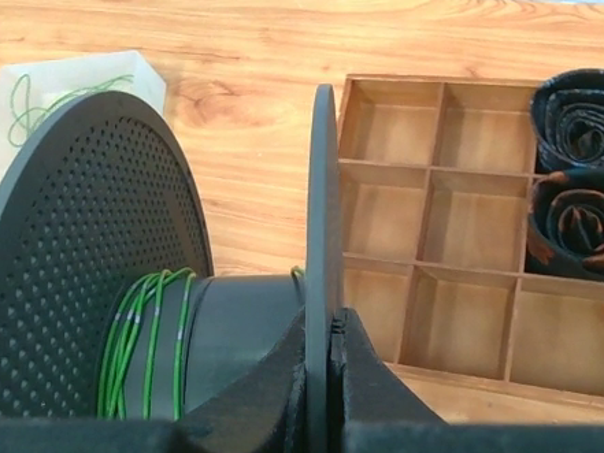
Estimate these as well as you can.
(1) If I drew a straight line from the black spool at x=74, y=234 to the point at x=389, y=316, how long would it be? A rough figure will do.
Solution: 392 millimeters
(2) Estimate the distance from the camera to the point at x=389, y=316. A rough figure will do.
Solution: 507 millimeters
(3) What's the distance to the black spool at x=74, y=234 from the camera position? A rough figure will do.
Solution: 145 millimeters
